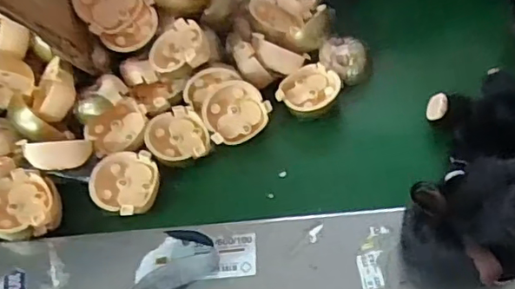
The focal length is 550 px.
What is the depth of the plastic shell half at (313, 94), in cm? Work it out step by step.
Edges: (330, 69), (291, 113)
Physical size ≈ 4.9 cm
Size in pixels = √((330 − 291)² + (113 − 69)²) = 59 px
Depth = focal length × physical size ÷ size in pixels = 550 × 4.9 ÷ 59 = 45.7 cm
